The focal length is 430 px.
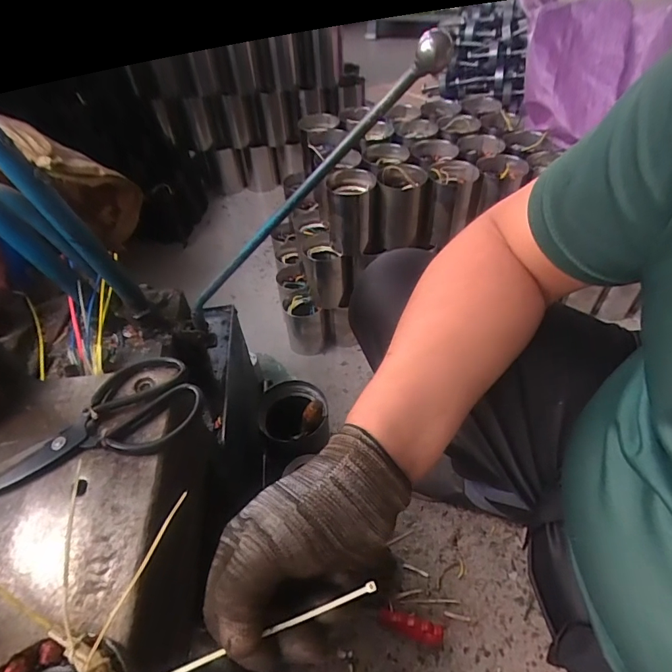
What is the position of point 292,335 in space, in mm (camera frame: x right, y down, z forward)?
(-97, -2, 981)

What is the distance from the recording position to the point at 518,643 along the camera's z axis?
629 mm

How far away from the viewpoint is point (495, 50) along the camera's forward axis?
4.334 feet

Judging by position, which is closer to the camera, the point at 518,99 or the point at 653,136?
the point at 653,136

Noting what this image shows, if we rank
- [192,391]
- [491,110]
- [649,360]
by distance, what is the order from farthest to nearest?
[491,110] > [192,391] > [649,360]

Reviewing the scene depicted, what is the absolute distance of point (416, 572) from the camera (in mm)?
695

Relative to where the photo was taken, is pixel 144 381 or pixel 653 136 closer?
pixel 653 136

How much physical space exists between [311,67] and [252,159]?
1.198 ft

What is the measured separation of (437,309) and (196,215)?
126.2cm

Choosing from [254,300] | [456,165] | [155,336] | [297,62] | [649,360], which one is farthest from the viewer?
[297,62]

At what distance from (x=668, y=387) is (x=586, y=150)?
0.518 feet

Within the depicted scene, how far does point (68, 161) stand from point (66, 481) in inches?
28.34

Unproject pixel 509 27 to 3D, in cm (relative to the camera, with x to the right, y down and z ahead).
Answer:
(50.1, -89.2, 125.6)

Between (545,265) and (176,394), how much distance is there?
341 millimetres

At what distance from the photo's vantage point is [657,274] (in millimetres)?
252

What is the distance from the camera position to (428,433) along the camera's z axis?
0.298 metres

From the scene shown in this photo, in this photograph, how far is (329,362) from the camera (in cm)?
100.7

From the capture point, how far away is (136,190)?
98.8 centimetres

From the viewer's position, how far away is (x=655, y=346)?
9.91 inches

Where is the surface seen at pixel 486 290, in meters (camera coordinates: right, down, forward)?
(0.116, -0.035, 0.336)

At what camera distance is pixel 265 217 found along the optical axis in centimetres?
150.3

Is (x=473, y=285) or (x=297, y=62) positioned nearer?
(x=473, y=285)

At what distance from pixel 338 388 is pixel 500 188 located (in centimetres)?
50.9
